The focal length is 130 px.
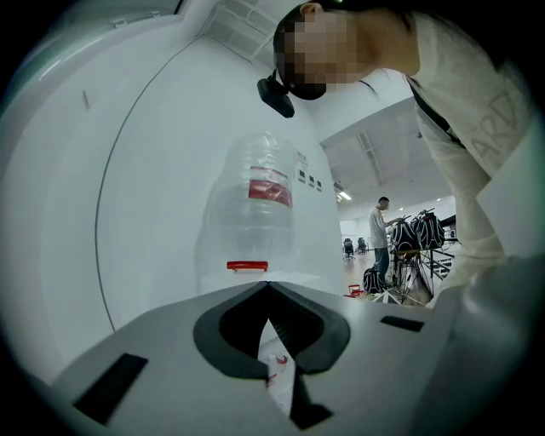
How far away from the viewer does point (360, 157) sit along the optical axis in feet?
10.84

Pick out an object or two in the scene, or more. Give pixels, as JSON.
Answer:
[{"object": "large clear bottle", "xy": [260, 204]}]

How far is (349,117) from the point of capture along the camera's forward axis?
4.039 feet

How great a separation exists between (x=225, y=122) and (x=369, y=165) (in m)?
4.78

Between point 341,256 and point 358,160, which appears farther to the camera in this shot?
point 358,160

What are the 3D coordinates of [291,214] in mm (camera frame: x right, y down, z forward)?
(69, -13, 451)

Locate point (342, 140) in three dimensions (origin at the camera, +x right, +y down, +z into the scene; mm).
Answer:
(978, -1071, 1495)

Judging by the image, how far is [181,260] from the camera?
36.8 cm

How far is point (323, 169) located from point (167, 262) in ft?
4.84

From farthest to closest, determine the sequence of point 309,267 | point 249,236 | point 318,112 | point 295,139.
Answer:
point 318,112
point 295,139
point 309,267
point 249,236

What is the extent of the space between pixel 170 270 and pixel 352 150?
4381 mm

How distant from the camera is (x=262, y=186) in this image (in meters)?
0.38

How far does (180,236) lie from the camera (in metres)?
0.38

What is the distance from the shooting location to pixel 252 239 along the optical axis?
354 millimetres

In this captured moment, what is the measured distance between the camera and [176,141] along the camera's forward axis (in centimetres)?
39.5

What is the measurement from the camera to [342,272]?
1.25 m

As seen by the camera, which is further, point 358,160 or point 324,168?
point 358,160

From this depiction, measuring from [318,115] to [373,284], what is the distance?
3.21 m
